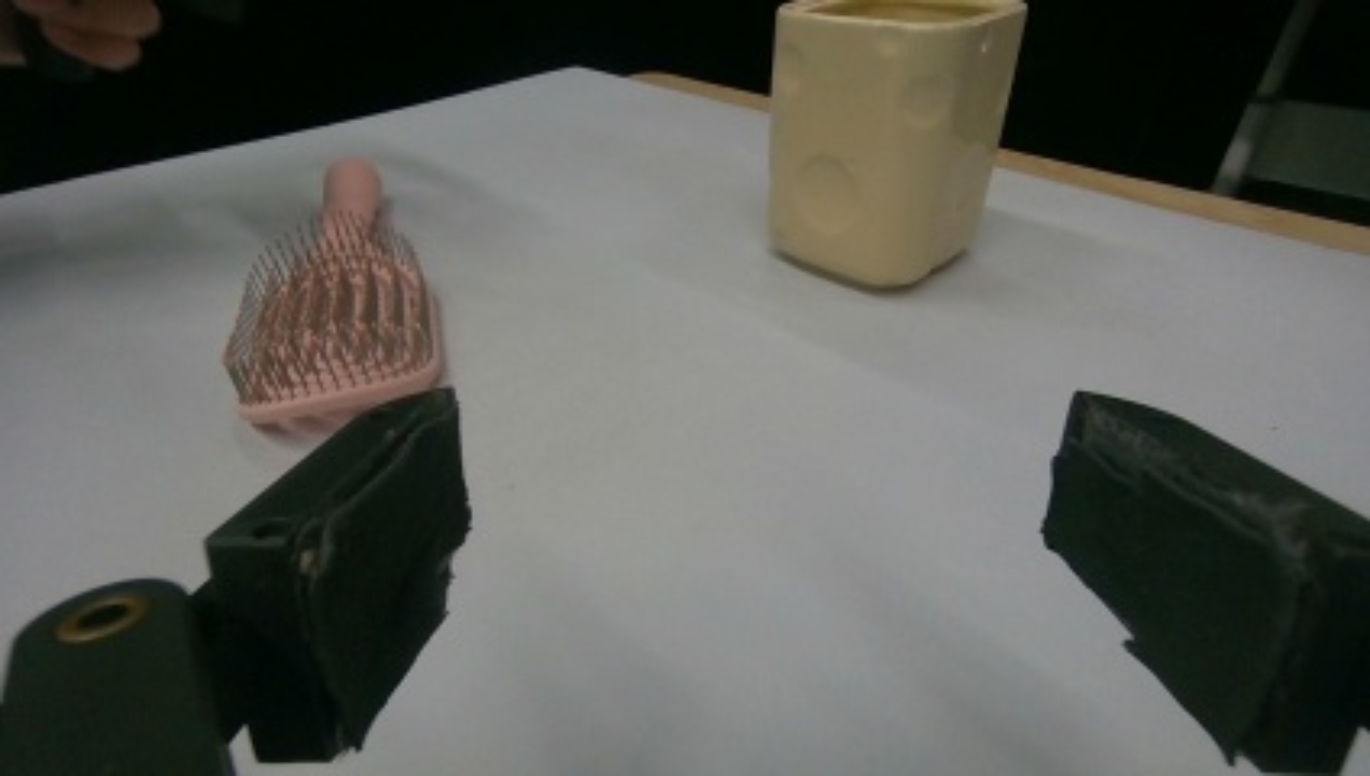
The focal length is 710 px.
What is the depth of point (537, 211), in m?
0.403
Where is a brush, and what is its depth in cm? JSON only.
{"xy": [331, 315], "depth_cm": 28.6}
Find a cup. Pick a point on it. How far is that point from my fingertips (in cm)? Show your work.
Where the fingertips would meet: pixel (739, 428), depth ≈ 11.2 cm
Cup: pixel (886, 137), depth ≈ 27.0 cm
Forward = object depth - fingertip depth = 27.0 - 11.2 = 15.8 cm
Right of the fingertips ≈ 6.9 cm
Down from the fingertips ≈ -10.3 cm
Distance = sqrt(forward^2 + right^2 + down^2) = sqrt(15.8^2 + 6.9^2 + (-10.3)^2) = 20.1 cm
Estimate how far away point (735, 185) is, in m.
0.424
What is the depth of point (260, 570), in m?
0.060
